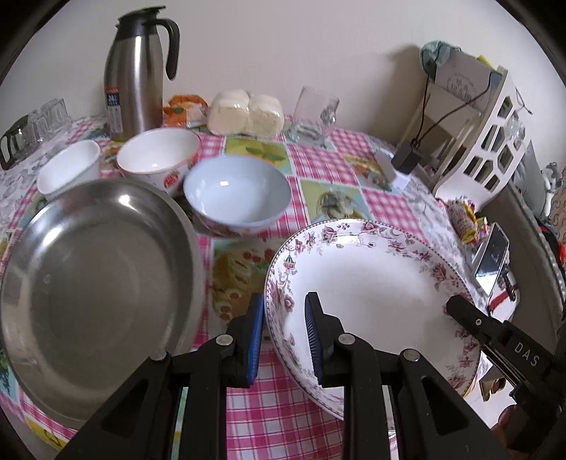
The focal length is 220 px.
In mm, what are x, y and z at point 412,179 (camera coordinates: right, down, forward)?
(350, -172, 488)

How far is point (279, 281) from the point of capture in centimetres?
14.8

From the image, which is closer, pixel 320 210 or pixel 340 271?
pixel 340 271

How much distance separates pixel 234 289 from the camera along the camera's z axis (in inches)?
8.16

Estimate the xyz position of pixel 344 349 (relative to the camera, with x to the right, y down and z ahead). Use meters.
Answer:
(0.023, 0.040, 0.072)

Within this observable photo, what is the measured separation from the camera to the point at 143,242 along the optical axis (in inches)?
6.88

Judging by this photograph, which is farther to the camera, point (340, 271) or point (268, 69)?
point (268, 69)

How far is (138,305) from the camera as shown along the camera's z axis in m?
0.146

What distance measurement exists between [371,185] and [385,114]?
38.7 centimetres

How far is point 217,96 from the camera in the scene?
0.358 meters

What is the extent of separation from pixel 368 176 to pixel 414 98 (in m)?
0.454

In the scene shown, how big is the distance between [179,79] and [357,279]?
586 millimetres

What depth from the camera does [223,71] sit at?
400 millimetres

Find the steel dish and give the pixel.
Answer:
(95, 276)

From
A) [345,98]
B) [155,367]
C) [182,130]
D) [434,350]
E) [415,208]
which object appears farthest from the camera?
[345,98]

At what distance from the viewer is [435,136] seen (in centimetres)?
64.0

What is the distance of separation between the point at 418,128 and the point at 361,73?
28.9 cm

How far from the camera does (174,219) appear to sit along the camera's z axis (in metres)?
0.170
